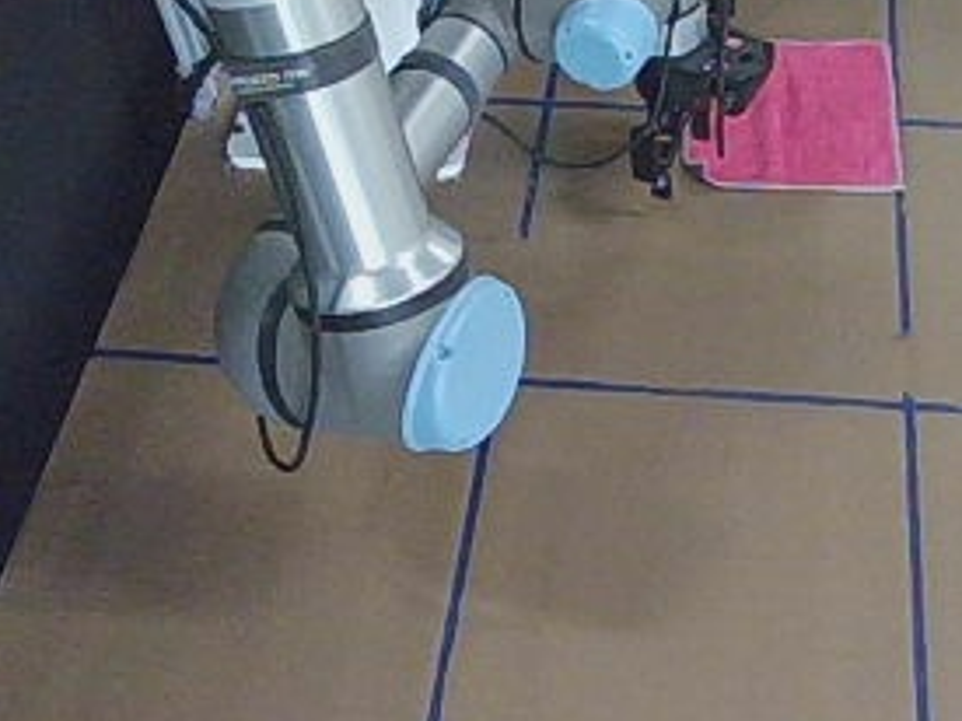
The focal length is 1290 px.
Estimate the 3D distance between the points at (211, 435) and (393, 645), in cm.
29.2
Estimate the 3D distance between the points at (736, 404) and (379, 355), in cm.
50.1
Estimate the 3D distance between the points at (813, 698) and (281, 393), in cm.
49.6
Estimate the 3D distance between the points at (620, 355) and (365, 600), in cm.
34.4
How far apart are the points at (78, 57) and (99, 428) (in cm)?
42.5
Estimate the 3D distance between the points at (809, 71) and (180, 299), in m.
0.749
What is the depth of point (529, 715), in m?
1.059
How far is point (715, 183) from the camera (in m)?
1.405
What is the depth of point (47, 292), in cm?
136.5
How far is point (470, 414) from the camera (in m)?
0.831
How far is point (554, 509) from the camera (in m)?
1.172
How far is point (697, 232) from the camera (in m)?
1.361
